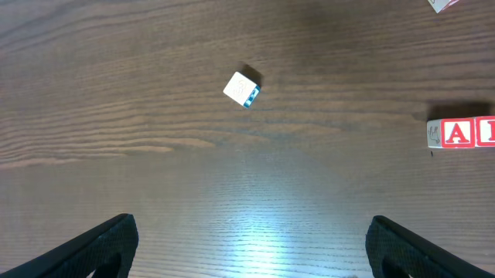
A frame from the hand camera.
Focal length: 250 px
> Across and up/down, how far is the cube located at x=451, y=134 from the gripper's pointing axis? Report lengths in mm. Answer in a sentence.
It's 203 millimeters to the right and 33 millimeters down in the gripper's frame.
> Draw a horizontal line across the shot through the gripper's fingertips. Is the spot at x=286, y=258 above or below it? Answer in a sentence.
In the shot, the spot at x=286, y=258 is below the gripper's fingertips.
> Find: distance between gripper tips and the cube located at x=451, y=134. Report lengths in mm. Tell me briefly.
Estimated at 259 millimeters.
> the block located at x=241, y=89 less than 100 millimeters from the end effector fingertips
Nope.
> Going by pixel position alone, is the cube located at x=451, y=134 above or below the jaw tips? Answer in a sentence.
The cube located at x=451, y=134 appears above the jaw tips in the 2D image.
